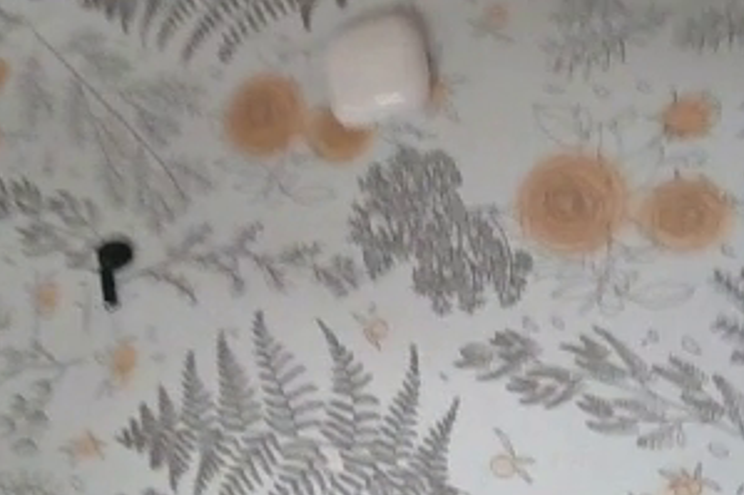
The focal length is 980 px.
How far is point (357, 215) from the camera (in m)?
0.419
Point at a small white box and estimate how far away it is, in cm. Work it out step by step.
Location: (376, 68)
Endpoints: (327, 81), (430, 51)
Span in the image = sqrt((430 - 327)^2 + (81 - 51)^2) = 107 px
True span: about 4.5 cm
Distance from the camera = focal length * true span / span in the image = 980 * 4.5 / 107 = 41.2 cm
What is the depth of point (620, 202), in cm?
37.1
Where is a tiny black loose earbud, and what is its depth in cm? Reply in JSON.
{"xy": [113, 267], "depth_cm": 46.3}
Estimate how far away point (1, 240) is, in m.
0.504
